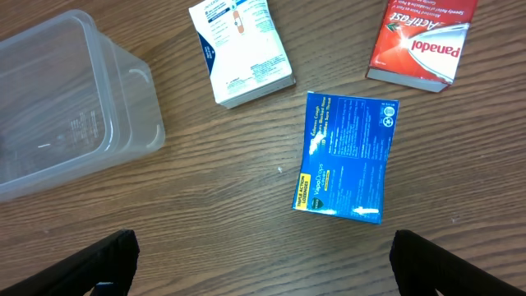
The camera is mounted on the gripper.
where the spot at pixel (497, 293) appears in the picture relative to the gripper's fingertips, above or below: below
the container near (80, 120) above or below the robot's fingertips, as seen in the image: above
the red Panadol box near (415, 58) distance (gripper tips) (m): 0.223
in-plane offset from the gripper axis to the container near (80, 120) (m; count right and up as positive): [-0.234, -0.040]
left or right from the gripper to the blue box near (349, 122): right
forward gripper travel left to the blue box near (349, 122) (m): 0.156
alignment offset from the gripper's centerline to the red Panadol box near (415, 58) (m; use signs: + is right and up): [0.134, 0.045]
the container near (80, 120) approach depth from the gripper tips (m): 0.252
